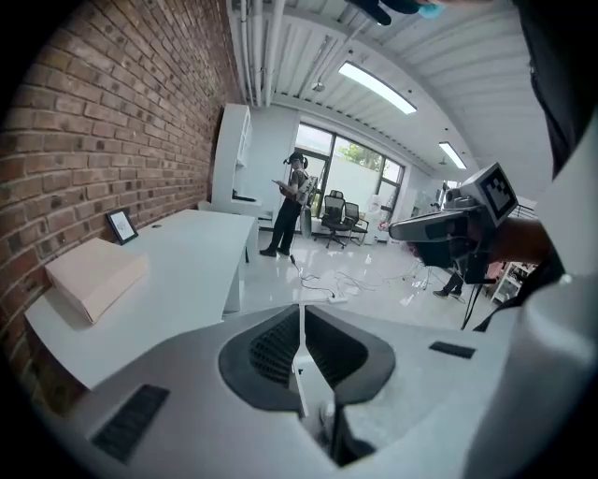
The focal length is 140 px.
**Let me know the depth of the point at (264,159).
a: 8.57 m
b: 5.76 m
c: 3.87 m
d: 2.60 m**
d

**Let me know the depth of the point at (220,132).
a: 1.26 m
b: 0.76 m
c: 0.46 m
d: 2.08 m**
a

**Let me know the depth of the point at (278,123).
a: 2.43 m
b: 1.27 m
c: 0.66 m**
a

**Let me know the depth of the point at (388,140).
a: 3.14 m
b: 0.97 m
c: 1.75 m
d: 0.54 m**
a

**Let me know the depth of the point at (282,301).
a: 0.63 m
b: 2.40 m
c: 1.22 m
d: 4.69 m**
c

